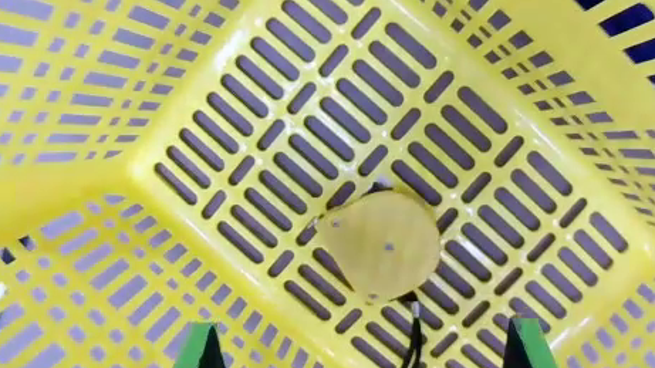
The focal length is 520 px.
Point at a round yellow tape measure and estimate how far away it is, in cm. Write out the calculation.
Location: (378, 242)
Endpoints: (339, 267), (435, 218)
Size in pixels = sqrt((435 - 339)^2 + (267 - 218)^2) = 108 px
True size: about 5.8 cm
Depth = focal length * true size / size in pixels = 520 * 5.8 / 108 = 27.9 cm
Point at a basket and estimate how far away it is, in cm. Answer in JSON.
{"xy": [73, 73], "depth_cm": 19.4}
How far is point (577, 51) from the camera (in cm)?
17.3
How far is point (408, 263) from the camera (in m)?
0.272
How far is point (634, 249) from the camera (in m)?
0.281
